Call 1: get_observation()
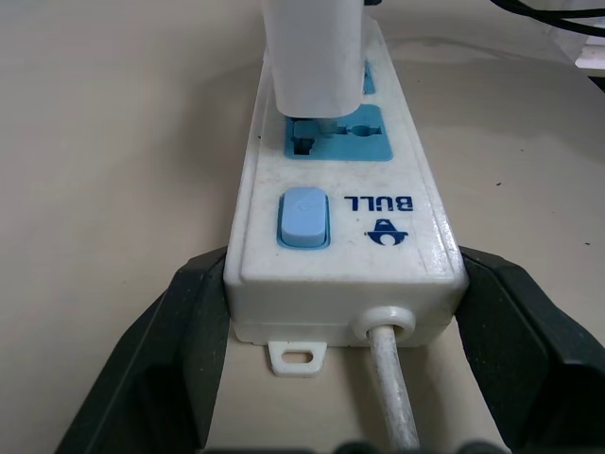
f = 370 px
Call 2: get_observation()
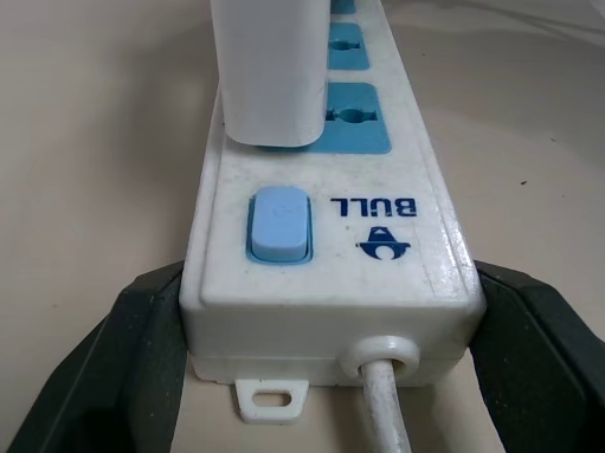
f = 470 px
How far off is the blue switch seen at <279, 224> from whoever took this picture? 91 mm
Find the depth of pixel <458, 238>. 96 mm
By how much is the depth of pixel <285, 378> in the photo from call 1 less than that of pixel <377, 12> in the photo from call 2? 78 mm
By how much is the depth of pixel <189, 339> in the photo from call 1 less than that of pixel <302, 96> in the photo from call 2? 32 mm
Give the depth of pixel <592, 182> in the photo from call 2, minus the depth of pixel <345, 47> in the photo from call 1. 79 mm
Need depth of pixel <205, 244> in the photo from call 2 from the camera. 93 mm
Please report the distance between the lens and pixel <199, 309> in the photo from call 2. 84 mm
